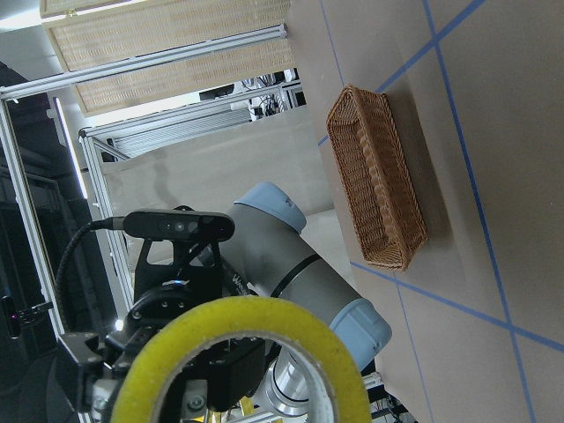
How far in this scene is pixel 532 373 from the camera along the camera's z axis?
1.734 feet

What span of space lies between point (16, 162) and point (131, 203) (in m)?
0.559

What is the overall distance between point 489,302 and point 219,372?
490 mm

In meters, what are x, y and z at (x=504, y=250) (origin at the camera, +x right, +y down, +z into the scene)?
(0.283, 0.050, 0.516)

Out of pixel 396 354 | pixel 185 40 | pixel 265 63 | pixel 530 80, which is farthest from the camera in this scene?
pixel 265 63

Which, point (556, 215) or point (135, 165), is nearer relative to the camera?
point (556, 215)

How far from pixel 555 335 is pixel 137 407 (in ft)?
1.572

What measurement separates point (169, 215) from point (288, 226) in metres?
0.169

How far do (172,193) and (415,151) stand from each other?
1.208 metres

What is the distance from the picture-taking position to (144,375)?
183 millimetres

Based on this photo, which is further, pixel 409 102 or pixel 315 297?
pixel 409 102

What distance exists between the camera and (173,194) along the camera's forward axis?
1681mm

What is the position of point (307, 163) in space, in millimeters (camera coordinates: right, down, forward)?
(110, -199, 1702)

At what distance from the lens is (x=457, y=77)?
51.5 centimetres

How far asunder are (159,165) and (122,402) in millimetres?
1597

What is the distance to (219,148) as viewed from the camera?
170.8cm

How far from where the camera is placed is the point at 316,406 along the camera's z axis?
201 millimetres

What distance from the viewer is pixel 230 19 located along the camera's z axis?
1535 millimetres

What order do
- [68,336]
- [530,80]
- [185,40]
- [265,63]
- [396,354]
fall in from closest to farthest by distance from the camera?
[68,336], [530,80], [396,354], [185,40], [265,63]

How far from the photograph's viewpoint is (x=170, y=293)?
1.048 feet

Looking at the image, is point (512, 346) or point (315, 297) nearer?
point (315, 297)

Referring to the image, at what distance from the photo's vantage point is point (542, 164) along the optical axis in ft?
1.372

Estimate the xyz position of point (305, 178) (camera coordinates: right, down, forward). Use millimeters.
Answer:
(102, -136, 1698)
